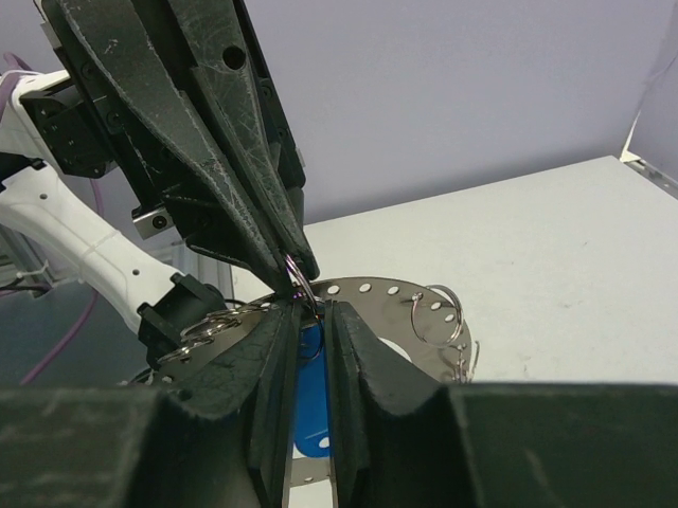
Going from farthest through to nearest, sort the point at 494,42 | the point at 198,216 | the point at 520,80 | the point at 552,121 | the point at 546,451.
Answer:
the point at 552,121
the point at 520,80
the point at 494,42
the point at 198,216
the point at 546,451

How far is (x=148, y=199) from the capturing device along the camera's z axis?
0.629 feet

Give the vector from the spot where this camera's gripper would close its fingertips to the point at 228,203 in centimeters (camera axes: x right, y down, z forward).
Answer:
(-2.4, -3.3, -1.2)

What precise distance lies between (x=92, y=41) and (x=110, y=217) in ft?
1.930

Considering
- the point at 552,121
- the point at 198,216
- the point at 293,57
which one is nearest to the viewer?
the point at 198,216

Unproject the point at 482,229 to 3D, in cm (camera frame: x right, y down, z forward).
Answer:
(22.2, -3.9, 72.3)

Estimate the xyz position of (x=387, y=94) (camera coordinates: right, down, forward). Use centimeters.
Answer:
(7.0, -23.5, 67.9)

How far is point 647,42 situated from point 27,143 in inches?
33.97

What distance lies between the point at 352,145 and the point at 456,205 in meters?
0.204

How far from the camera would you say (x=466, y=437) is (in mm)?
34

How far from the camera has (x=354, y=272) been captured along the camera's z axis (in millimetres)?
673

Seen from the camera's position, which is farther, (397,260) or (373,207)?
(373,207)

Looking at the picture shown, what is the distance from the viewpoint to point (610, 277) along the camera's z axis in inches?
24.55

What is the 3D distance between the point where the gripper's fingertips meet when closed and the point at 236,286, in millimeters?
542

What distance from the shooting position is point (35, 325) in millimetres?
643

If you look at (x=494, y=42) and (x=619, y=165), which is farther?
(x=619, y=165)

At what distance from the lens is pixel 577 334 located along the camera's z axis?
0.559 metres

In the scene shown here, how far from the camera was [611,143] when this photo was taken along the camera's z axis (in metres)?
0.855

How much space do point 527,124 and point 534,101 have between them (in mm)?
40

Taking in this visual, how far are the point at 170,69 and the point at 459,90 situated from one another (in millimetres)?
631

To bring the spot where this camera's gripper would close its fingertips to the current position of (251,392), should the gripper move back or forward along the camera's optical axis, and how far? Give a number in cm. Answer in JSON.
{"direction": "back", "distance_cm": 7.6}

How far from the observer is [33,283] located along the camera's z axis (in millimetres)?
692

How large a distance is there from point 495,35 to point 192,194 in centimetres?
63.8

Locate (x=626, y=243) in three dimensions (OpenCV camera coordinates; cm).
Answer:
(41.2, -1.4, 67.1)

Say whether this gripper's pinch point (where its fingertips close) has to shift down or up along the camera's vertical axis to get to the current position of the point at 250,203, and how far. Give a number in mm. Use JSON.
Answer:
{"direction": "up", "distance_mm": 33}

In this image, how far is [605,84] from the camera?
76.6 centimetres

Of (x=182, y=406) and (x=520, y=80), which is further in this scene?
(x=520, y=80)
